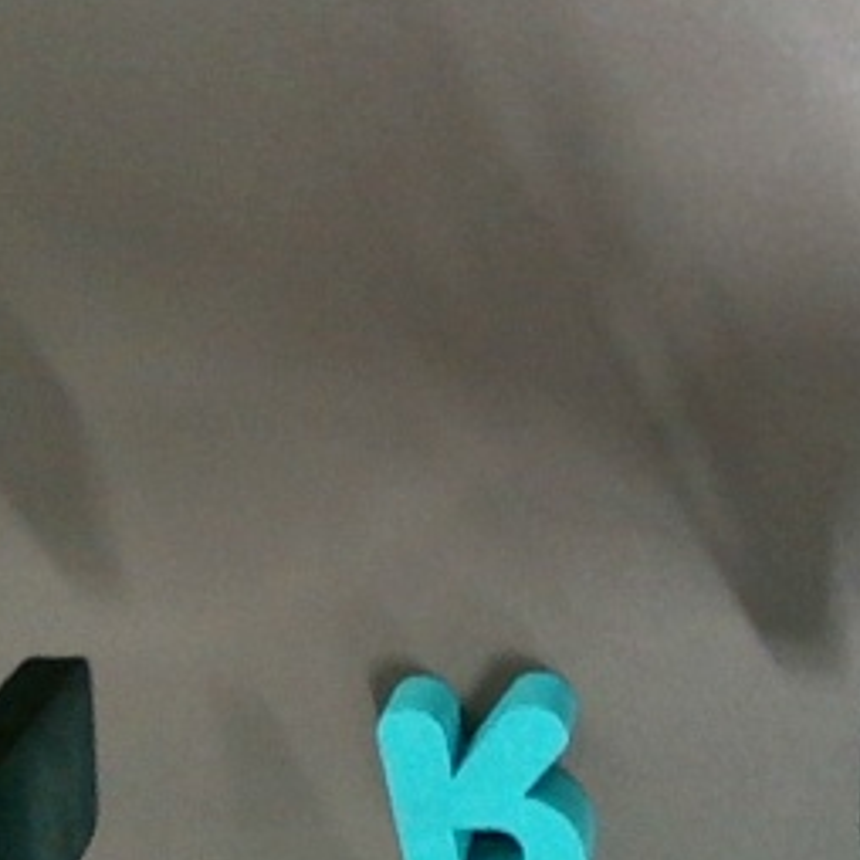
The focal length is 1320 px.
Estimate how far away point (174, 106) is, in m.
0.158
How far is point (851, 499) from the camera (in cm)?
16.0
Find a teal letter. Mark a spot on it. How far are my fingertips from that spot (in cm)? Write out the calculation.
Where the fingertips would meet: at (483, 734), depth ≈ 16.4 cm
Teal letter: at (482, 800), depth ≈ 17.2 cm
Forward = object depth - fingertip depth = 17.2 - 16.4 = 0.8 cm
Right of the fingertips ≈ -0.1 cm
Down from the fingertips ≈ 1.2 cm
Distance = √(forward² + right² + down²) = √(0.8² + (-0.1)² + 1.2²) = 1.4 cm
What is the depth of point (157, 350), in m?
0.168
